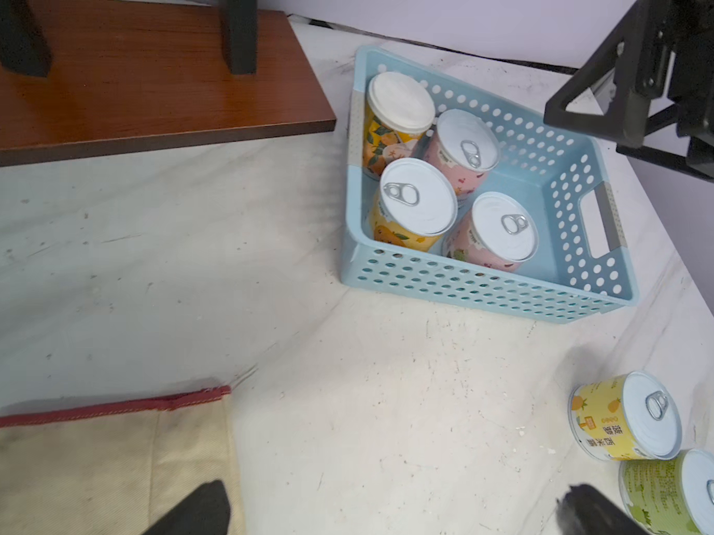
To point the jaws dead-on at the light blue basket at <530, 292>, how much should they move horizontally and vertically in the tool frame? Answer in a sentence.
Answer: Aligning the claw with the light blue basket at <530, 292> in gripper coordinates takes 0.121 m right and 0.047 m down.
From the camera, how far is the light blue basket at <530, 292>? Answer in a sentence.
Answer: The camera sees the light blue basket at a depth of 0.324 m.
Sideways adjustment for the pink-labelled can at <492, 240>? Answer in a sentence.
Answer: Measured sideways from the fingers, the position of the pink-labelled can at <492, 240> is 0.087 m right.
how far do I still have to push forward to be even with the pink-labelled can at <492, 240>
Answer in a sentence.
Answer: The approach-axis offset between the TCP and the pink-labelled can at <492, 240> is 0.254 m.
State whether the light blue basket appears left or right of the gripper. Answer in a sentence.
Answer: In the photo, the light blue basket is found to the right of the gripper.
